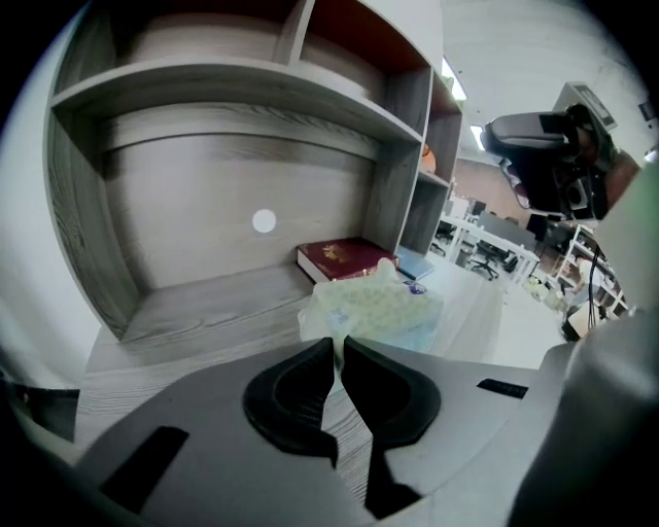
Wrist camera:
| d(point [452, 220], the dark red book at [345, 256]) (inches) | 94.4 |
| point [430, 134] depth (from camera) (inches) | 16.7 |
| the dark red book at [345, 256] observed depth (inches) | 14.2 |
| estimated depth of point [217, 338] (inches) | 7.2 |
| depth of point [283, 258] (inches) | 14.9 |
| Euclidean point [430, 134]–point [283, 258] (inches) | 26.7 |
